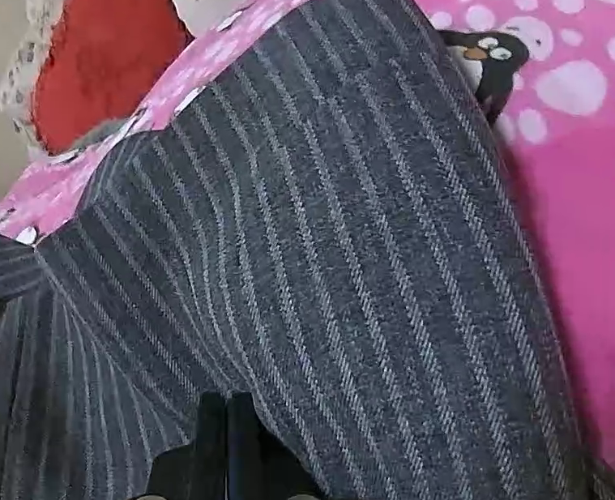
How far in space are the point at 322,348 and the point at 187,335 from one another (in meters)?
0.045

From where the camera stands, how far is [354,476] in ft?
0.277

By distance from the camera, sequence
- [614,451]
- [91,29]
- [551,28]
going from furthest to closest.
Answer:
[91,29] → [551,28] → [614,451]

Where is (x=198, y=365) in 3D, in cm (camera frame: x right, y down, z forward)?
(-2.7, 2.9, 12.0)

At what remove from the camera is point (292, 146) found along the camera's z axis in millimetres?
120

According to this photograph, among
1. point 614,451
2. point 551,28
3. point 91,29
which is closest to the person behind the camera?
point 614,451

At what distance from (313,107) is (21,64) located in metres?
1.058

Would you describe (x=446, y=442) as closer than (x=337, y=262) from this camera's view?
Yes

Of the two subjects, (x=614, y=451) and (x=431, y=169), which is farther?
(x=431, y=169)

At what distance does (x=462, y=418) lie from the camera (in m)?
0.077

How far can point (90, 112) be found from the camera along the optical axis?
0.730 meters

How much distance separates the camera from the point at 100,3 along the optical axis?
0.683 m

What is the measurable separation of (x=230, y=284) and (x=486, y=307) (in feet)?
0.191

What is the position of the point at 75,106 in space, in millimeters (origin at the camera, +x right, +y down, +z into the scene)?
(-372, -243, 738)

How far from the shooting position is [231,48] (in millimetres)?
259

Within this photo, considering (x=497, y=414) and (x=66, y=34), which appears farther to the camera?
(x=66, y=34)

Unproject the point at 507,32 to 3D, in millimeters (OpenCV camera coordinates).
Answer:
(57, -60, 122)

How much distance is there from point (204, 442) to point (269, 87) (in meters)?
0.093

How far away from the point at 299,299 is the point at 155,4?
721 mm

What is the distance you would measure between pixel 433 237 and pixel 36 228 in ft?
1.033

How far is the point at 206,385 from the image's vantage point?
4.65 inches

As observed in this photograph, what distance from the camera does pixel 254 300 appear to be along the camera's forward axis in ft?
0.353

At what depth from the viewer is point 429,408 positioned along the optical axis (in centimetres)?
8.1
